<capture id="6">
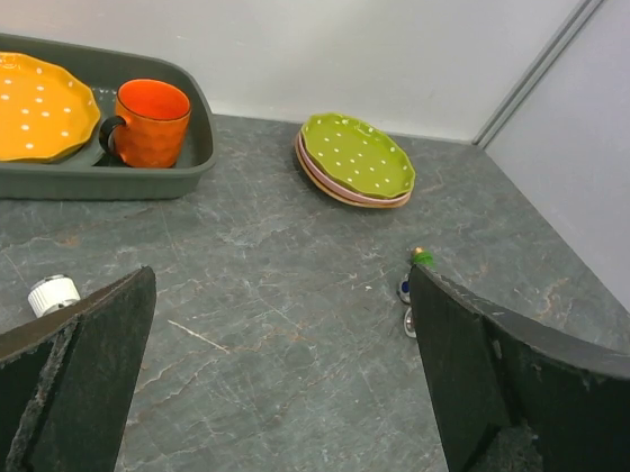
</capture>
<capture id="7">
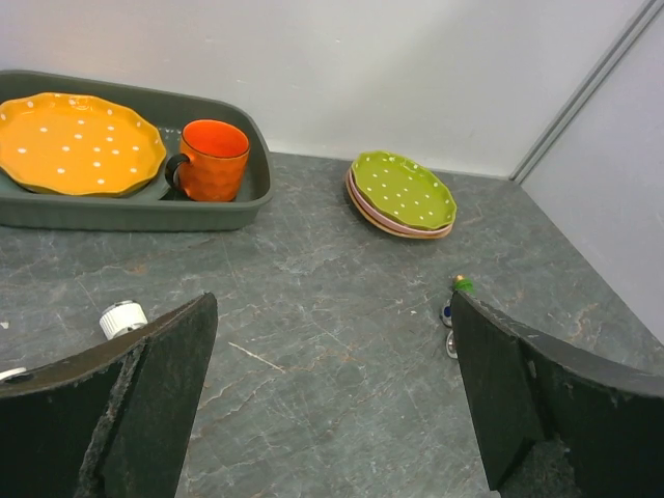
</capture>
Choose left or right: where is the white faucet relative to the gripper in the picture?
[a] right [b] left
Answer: b
